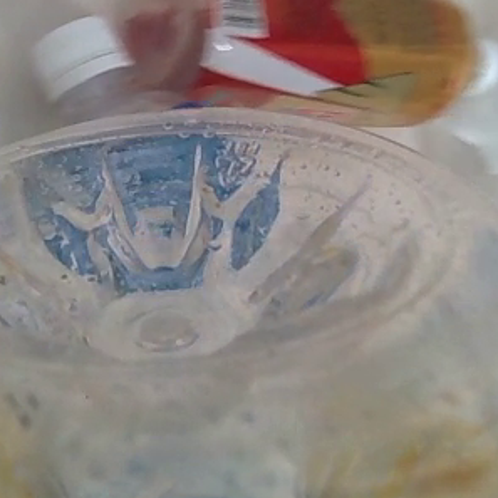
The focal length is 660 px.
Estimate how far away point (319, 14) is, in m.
0.244
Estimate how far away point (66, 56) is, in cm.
21.8
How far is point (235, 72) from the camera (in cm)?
22.8
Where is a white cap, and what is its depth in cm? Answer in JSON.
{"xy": [77, 51], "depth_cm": 21.8}
